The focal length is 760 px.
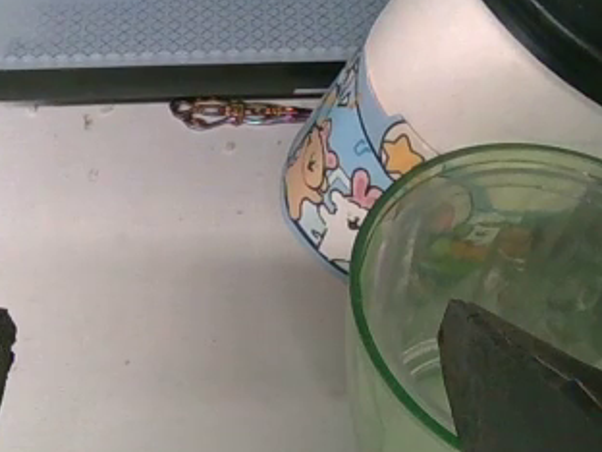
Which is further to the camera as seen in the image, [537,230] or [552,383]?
[537,230]

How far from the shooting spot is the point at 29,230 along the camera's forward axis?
275mm

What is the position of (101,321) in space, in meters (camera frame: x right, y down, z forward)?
(-0.069, 0.033, 0.254)

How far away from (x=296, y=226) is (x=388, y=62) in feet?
0.23

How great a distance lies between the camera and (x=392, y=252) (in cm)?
17.7

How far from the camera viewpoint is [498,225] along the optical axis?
0.19 metres

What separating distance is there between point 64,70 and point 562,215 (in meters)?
0.17

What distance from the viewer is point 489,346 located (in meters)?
0.13

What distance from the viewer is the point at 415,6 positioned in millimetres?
197

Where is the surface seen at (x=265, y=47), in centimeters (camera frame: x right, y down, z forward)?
(-1.3, -6.3, 27.0)

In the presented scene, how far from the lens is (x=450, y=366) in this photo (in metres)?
0.15

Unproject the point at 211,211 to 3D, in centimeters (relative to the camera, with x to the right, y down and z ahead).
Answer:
(-3.4, -0.5, 28.5)

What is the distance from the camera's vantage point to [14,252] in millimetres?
269

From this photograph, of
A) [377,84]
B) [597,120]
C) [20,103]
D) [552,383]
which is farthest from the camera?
[20,103]

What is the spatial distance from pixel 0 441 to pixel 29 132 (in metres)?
0.13

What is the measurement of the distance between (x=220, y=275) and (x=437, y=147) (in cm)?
10.0

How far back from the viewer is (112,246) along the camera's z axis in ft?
0.90

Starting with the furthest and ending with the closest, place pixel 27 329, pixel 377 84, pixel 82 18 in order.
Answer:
pixel 82 18, pixel 27 329, pixel 377 84

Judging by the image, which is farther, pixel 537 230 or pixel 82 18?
pixel 82 18

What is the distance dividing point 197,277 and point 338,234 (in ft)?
0.19

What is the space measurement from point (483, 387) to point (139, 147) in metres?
0.21

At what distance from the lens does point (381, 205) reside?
0.18m
